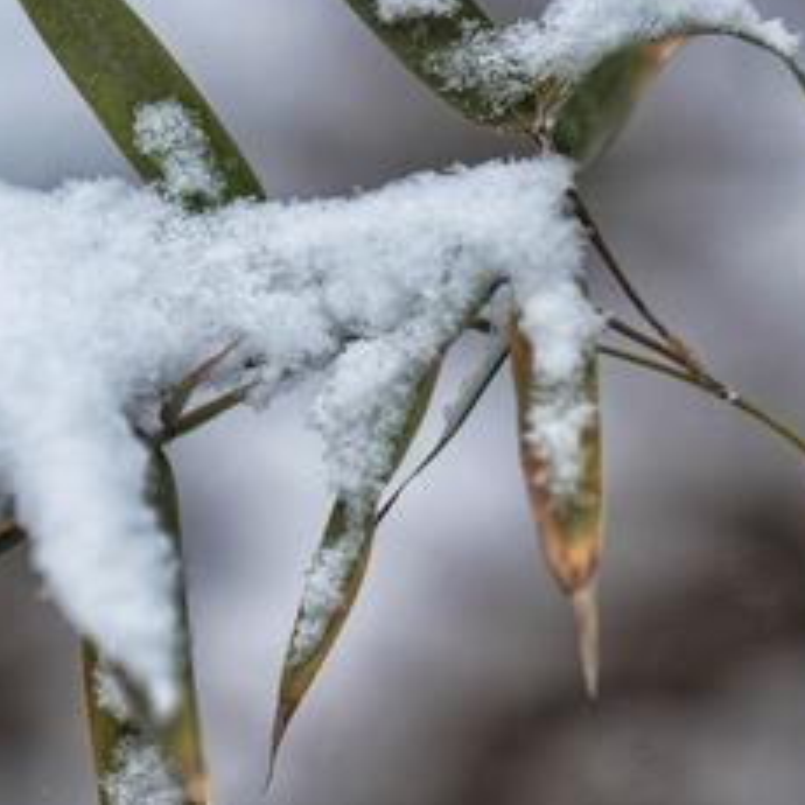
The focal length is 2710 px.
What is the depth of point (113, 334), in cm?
40.8
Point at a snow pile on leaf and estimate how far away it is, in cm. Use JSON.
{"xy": [113, 341], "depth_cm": 40.7}
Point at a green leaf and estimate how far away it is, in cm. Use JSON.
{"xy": [344, 572], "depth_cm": 42.3}
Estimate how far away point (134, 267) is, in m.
0.42
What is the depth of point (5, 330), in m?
0.40
